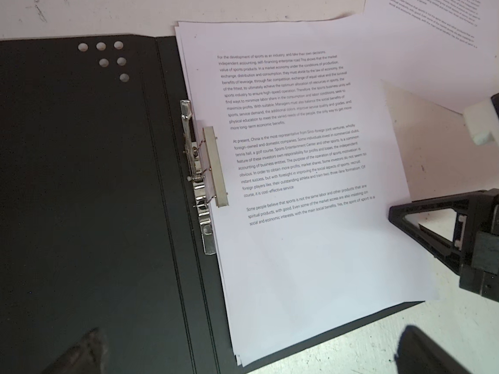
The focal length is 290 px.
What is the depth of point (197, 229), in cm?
26.9
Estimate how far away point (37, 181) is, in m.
0.240
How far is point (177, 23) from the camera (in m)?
0.295
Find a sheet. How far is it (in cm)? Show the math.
Pixel: (318, 262)
Edges: (281, 22), (336, 326)
Size in the image = √((336 − 281)² + (326 − 22)²) = 309 px
Actual size ≈ 30.7 cm
Depth = focal length × actual size ÷ size in the image = 290 × 30.7 ÷ 309 = 28.8 cm
